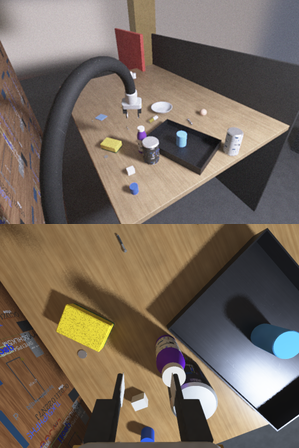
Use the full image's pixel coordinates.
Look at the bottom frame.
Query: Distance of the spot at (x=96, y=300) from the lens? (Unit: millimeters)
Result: 331 mm
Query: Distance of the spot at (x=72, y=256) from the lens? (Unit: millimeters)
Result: 312 mm
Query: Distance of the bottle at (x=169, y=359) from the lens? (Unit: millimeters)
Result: 232 mm
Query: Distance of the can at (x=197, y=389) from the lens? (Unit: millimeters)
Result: 250 mm
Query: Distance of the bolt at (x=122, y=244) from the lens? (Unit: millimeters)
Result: 300 mm
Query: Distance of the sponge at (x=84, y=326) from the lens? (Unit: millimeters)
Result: 310 mm
